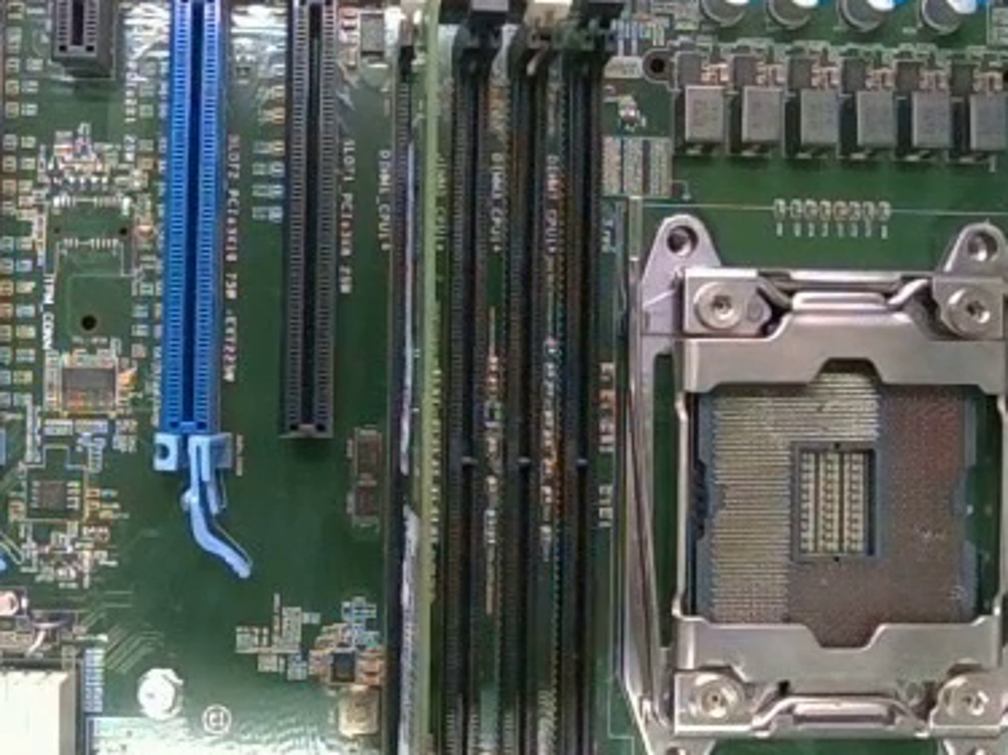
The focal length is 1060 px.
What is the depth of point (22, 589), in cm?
19.0
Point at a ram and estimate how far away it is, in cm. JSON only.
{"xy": [428, 390], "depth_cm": 18.2}
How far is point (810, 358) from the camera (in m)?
0.186
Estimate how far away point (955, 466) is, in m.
0.192
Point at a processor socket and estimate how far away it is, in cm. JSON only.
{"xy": [850, 498], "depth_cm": 19.2}
